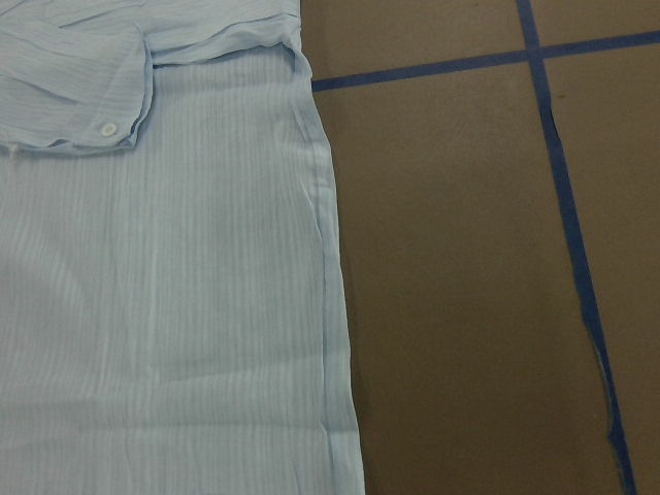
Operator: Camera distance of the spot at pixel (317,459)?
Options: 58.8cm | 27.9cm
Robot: 27.9cm
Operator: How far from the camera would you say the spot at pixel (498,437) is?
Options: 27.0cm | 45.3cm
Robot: 27.0cm
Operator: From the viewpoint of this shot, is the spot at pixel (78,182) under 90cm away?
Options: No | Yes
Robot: Yes
